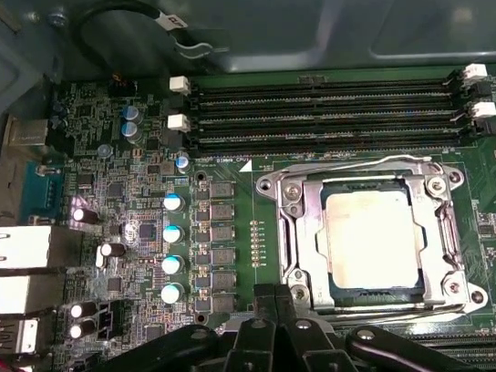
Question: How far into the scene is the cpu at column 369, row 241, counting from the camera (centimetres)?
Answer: 16.4

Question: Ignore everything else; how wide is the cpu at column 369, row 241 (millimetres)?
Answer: 41

